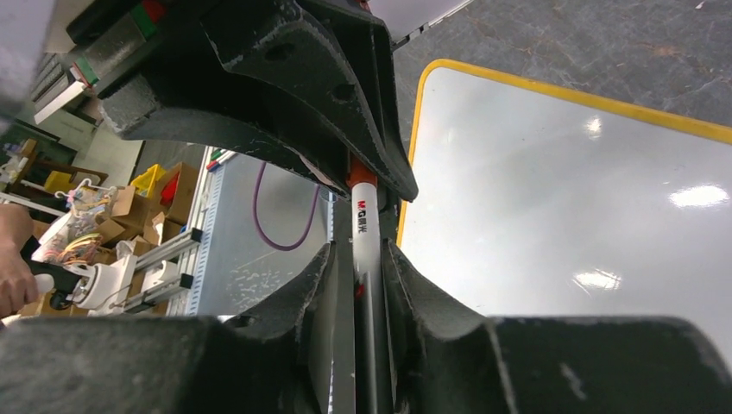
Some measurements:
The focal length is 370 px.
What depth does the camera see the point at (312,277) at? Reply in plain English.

The point at (312,277) sits about 104 millimetres away.

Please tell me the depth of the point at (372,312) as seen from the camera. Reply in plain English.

117 millimetres from the camera.

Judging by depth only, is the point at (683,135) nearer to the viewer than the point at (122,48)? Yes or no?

no

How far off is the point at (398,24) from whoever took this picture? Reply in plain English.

It's 727 millimetres away.

